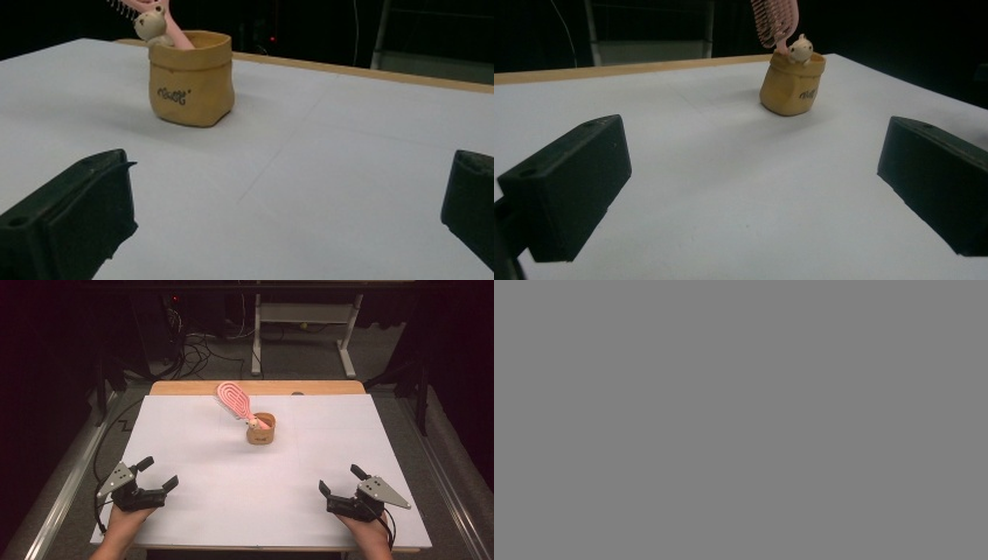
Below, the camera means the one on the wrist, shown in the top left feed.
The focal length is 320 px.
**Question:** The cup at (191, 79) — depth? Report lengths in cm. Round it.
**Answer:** 28 centimetres.

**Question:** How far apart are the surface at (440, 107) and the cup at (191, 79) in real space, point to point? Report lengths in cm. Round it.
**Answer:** 26 centimetres.

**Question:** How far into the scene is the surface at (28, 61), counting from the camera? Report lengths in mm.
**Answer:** 516 millimetres.

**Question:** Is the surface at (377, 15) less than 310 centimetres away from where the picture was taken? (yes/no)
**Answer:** Yes.

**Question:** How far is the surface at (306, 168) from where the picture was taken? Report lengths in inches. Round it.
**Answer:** 10 inches.

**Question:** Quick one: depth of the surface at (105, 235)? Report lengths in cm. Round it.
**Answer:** 8 centimetres.

